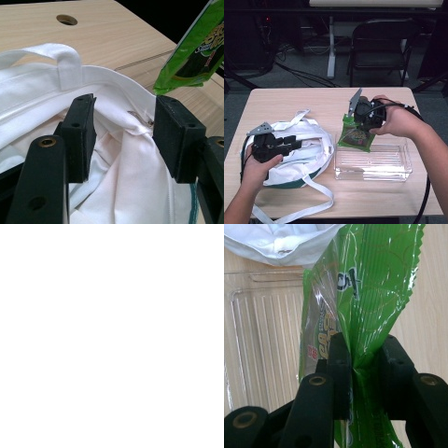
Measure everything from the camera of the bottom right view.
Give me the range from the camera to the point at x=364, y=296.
The depth is 8.3 centimeters.
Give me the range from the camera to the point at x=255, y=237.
The depth is 22.5 centimeters.
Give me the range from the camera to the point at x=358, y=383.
The depth is 8.5 centimeters.
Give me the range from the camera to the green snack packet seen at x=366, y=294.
The depth is 8.2 centimeters.
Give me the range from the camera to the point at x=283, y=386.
The depth is 28.6 centimeters.
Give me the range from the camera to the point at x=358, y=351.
The depth is 8.7 centimeters.
